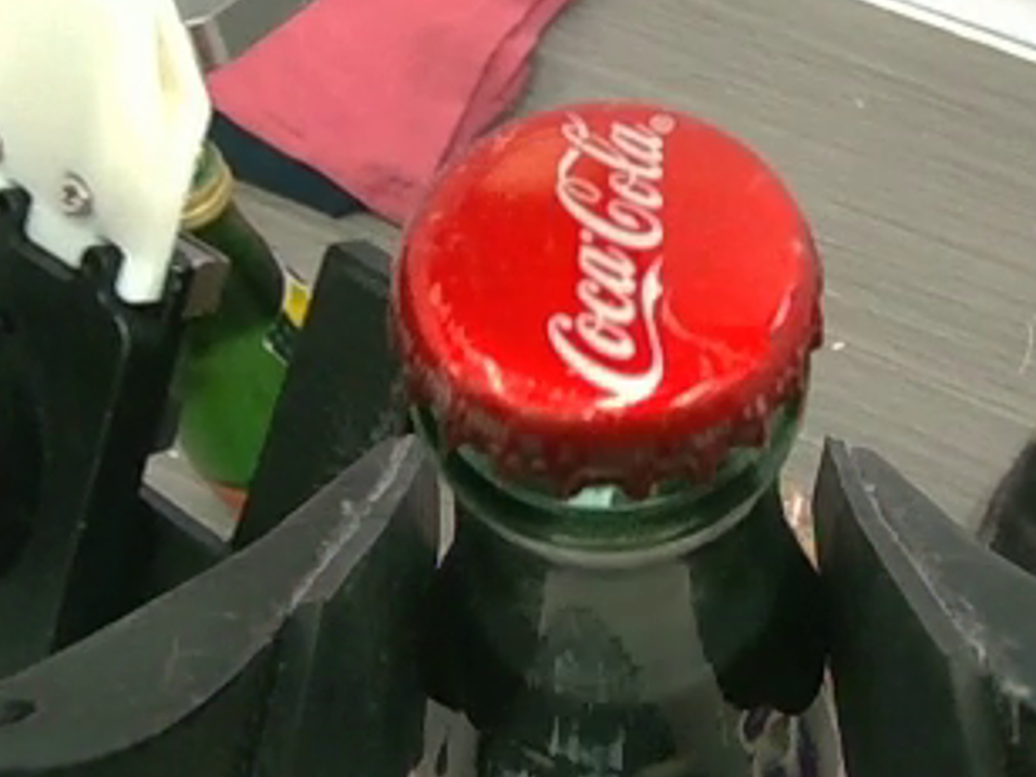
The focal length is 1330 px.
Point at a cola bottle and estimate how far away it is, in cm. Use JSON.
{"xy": [607, 284], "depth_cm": 9.9}
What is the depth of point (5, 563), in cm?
19.3
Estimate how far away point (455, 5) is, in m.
0.618
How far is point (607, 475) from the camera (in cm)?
9.9
